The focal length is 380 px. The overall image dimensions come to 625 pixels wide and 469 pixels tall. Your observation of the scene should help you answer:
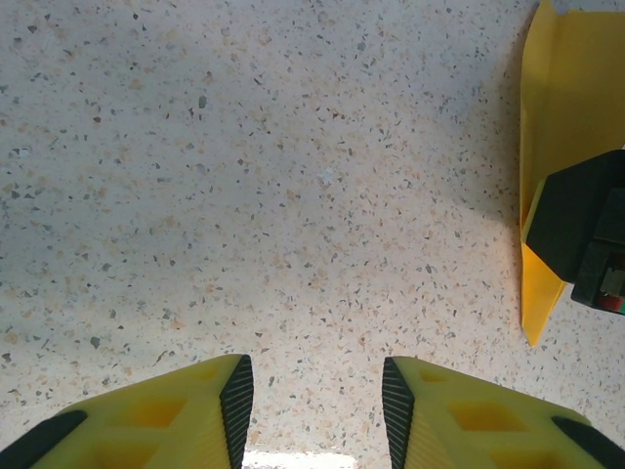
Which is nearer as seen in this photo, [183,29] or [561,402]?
[183,29]

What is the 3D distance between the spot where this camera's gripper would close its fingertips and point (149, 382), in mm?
39

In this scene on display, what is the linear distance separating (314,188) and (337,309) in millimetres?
58

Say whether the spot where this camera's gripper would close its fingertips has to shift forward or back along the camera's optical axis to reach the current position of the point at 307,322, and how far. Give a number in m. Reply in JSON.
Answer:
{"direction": "forward", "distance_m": 0.082}

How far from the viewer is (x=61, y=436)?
57mm

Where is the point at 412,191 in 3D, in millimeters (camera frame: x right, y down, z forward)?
(52, -22, 197)

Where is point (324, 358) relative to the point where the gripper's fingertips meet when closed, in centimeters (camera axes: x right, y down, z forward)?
(0.4, 2.4, 8.4)

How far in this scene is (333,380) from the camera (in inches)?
7.03

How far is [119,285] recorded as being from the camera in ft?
0.486

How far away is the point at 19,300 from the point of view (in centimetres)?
13.6

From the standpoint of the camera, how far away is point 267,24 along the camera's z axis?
173mm

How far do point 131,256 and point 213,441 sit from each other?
0.347ft

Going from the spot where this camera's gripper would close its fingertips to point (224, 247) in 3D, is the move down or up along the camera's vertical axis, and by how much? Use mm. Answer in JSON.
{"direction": "up", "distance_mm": 28}

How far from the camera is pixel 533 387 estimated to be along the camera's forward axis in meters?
0.223

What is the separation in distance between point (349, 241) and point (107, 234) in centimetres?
10.4

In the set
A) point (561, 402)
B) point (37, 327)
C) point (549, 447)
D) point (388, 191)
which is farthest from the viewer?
point (561, 402)

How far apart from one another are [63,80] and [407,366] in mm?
157

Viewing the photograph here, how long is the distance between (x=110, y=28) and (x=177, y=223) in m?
0.081

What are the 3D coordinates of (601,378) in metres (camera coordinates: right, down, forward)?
(0.187, 0.094, 0.244)

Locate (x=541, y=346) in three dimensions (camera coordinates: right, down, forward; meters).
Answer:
(0.138, 0.068, 0.227)

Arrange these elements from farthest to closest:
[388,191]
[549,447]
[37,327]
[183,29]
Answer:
[388,191]
[183,29]
[37,327]
[549,447]

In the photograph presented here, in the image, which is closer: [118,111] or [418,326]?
[118,111]

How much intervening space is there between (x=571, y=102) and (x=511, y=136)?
1.57 inches

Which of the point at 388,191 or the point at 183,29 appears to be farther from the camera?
the point at 388,191

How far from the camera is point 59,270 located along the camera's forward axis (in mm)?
141

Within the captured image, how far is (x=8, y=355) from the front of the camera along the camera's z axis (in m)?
0.135

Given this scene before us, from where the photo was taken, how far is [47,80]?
14.2cm
